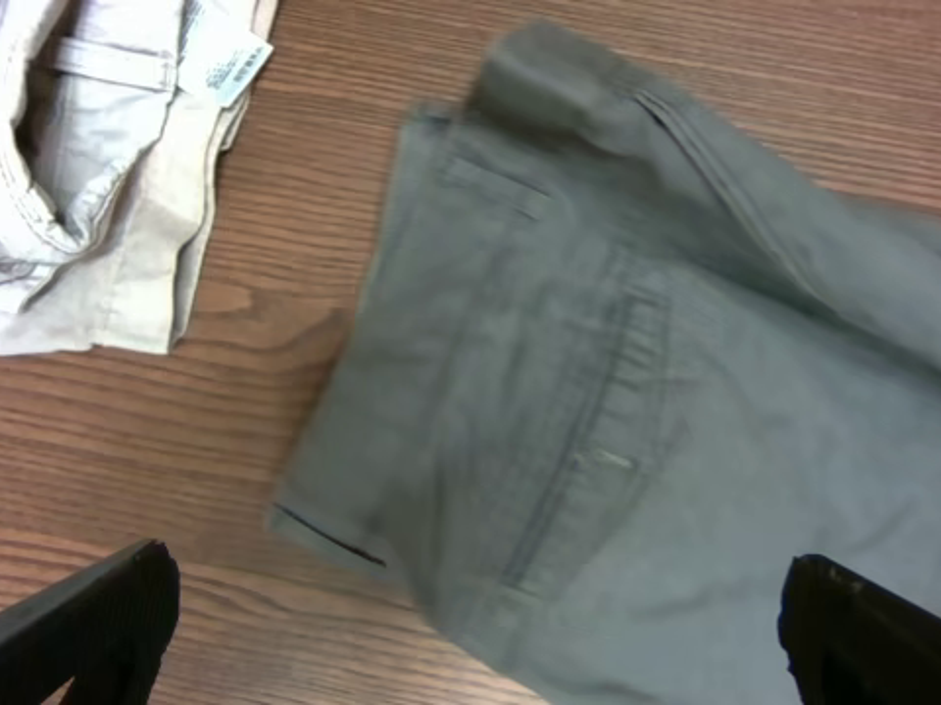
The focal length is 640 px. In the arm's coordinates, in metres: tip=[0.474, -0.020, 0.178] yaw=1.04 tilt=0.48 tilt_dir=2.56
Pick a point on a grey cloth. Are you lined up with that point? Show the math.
Grey cloth: at (700, 373)
Spot straight below the gripper: (468, 439)
Offset right in the picture: about 0.101 m
Offset up in the picture: about 0.031 m
Picture right, in the arm's axes = (cos(yaw), sin(yaw)) = (cos(1.04), sin(1.04)) = (0.506, 0.862)
Picture up, in the arm's axes = (-sin(yaw), cos(yaw)) = (-0.862, 0.506)
Move = offset right * picture right + offset up * picture up = 0.101 * (0.506, 0.862) + 0.031 * (-0.862, 0.506) = (0.024, 0.103) m
Goal = tip + move = (0.474, -0.020) + (0.024, 0.103) = (0.498, 0.083) m
Length of the move = sqrt(0.024^2 + 0.103^2) = 0.106 m
Lined up (within 0.02 m)? 0.106 >= 0.02, so no
